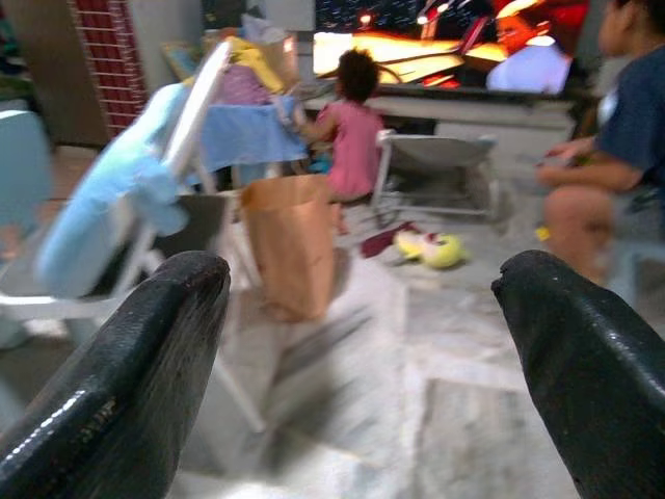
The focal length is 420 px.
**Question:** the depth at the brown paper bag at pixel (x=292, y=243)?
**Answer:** 1049 mm

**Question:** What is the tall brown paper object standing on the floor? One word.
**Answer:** Bag

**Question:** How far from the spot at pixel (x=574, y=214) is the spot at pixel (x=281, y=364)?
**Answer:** 798 mm

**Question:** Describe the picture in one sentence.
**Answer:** A blurry view between two black gripper fingers shows a living room with two children near a large lit screen, a brown paper bag, chairs and a toy on the floor.

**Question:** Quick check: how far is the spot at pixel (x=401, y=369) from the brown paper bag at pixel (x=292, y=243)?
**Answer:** 409 mm

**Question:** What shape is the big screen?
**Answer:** The big screen is rectangular.

